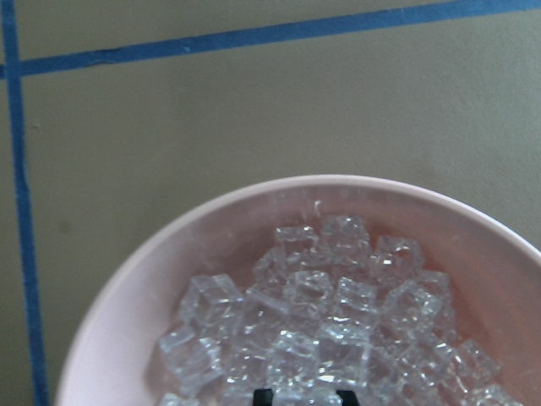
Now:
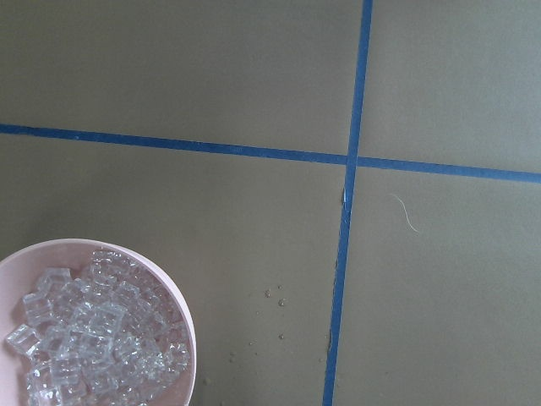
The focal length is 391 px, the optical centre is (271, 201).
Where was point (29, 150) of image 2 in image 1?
[111, 90]
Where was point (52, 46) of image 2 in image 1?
out of view
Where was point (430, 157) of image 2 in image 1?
out of view
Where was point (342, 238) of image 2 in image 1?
out of view
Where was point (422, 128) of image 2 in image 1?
out of view
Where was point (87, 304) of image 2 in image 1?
[279, 334]
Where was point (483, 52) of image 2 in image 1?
out of view
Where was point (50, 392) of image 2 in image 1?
out of view
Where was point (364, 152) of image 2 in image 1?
out of view
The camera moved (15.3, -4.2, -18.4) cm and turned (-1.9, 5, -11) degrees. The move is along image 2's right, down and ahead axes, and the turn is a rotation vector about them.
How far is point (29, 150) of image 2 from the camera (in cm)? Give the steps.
In image 1: (111, 90)
Lens distortion: small
Without the rotation = (111, 90) rotated by (1.9, -5, 11) degrees = (95, 38)
Parallax in y = 38 - 150 = -112 px
Pixels from centre = 38 - 201 = -163 px
Depth = (focal length * move down - pixels from centre * move ahead) / parallax = (391 * (-4.2) - (-163) * (-18.4)) / (-112) = (-1642.2 - 2999.2) / (-112) = -4641.4 / (-112) = 41.4 cm
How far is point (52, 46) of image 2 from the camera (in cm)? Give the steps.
In image 1: out of view, so can't triangulate
Depth by eye ≈ 41.0 cm
